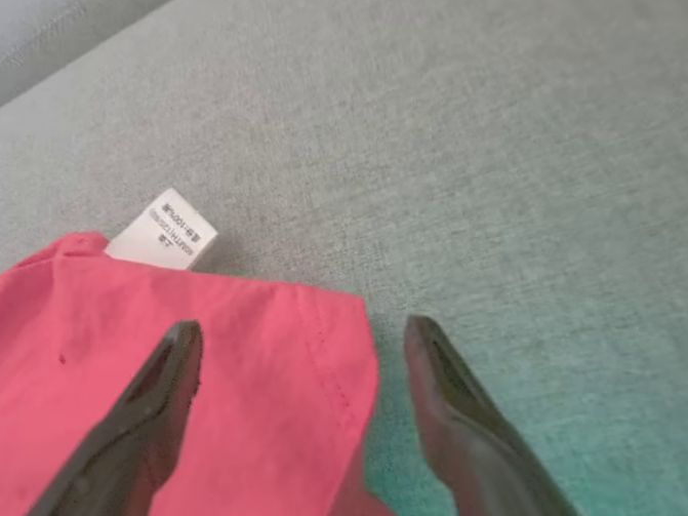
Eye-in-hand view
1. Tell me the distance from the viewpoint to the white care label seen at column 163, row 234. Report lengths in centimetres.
16.2 cm, roughly.
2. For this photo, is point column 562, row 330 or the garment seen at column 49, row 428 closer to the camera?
The closer one is point column 562, row 330.
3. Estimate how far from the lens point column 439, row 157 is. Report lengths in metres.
Approximately 0.161 m.
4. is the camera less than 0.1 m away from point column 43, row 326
No.
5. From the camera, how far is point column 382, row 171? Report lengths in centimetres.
Around 16.5 cm.
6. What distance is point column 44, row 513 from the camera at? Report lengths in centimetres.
Its depth is about 6.0 cm.
